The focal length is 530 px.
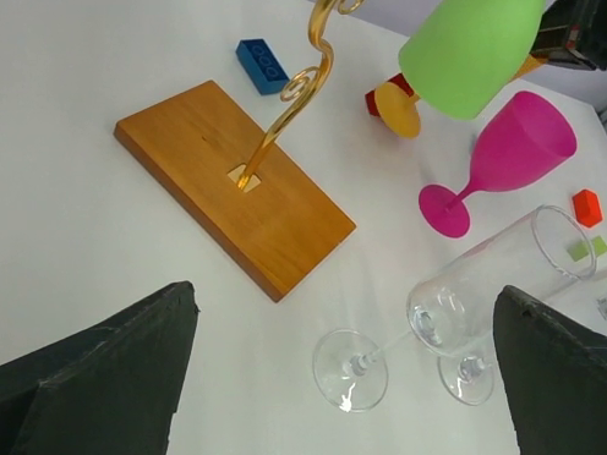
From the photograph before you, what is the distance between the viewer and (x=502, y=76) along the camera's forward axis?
1.234 feet

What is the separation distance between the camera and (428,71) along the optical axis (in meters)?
0.388

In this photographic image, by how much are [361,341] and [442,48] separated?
0.263 meters

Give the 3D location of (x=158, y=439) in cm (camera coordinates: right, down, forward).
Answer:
(-3.3, 4.9, 12.3)

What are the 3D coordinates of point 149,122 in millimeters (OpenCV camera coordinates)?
(-137, -94, 486)

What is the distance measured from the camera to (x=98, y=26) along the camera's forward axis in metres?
0.545

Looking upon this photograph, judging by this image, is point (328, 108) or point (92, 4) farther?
point (328, 108)

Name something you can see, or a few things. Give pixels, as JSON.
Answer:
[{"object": "clear glass", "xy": [497, 274]}]

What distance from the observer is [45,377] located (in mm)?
84

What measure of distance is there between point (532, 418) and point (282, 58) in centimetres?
59.3

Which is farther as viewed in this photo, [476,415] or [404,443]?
[476,415]

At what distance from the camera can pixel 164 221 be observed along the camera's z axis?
0.464 m

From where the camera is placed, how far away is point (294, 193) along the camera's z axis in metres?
0.516

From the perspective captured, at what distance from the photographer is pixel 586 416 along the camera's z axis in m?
0.087

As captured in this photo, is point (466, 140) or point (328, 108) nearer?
point (328, 108)

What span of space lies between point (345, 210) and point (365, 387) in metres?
0.186

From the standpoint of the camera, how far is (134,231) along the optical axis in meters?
0.448

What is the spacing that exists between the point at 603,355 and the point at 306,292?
0.403 m
